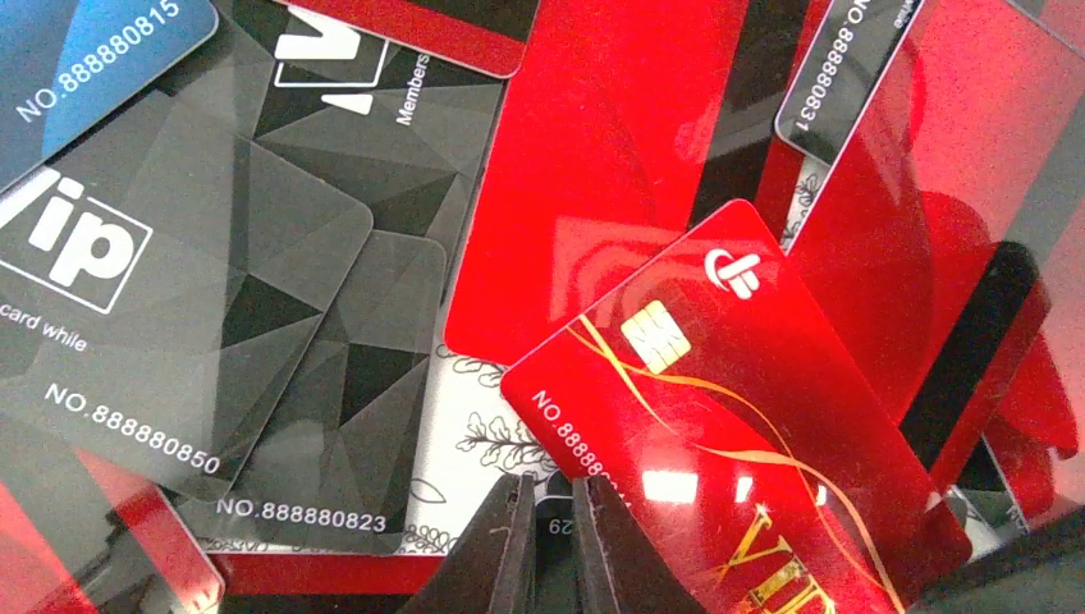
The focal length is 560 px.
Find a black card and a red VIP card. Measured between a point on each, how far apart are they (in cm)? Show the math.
Black card: pixel (182, 246), depth ≈ 8.4 cm
Red VIP card: pixel (695, 395), depth ≈ 9.8 cm
Difference across the image ≈ 8.6 cm
Depth difference = 9.8 - 8.4 = 1.4 cm
Distance = sqrt(difference across the image^2 + depth difference^2) = sqrt(8.6^2 + 1.4^2) = 8.7 cm
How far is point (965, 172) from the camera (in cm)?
10.2
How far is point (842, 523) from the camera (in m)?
0.10
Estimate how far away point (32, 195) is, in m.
0.08
